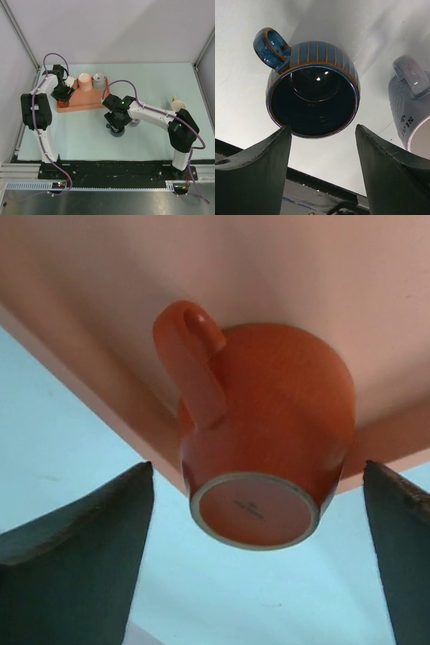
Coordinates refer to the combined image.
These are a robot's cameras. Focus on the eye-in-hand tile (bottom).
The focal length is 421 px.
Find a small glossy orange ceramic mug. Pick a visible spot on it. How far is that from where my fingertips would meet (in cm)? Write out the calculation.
Where the fingertips would meet: at (255, 467), depth ≈ 14.9 cm
Small glossy orange ceramic mug: at (266, 418), depth ≈ 12.2 cm
Ahead = object depth - fingertip depth = 12.2 - 14.9 = -2.7 cm
Right of the fingertips ≈ 0.3 cm
Down from the fingertips ≈ -1.8 cm
Total distance = sqrt(ahead^2 + right^2 + down^2) = sqrt((-2.7)^2 + 0.3^2 + (-1.8)^2) = 3.3 cm
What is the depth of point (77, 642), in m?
0.087
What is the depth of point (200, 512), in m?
0.134
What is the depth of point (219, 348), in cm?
13.6
